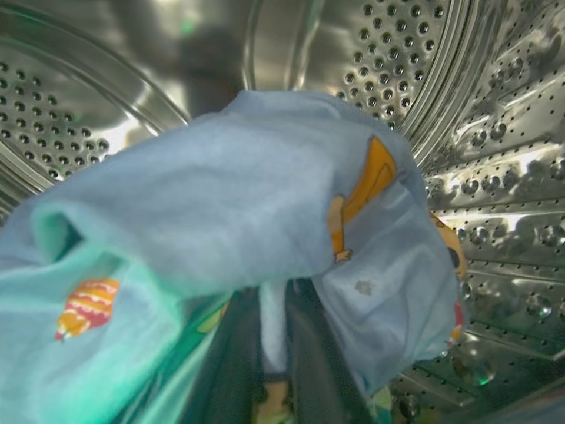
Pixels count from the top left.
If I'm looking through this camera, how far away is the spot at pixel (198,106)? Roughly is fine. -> around 9in
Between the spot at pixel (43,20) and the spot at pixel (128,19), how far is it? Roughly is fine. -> around 2in
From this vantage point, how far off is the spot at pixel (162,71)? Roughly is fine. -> around 8in
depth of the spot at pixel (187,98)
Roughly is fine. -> around 9in
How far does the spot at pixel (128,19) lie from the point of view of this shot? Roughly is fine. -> around 7in
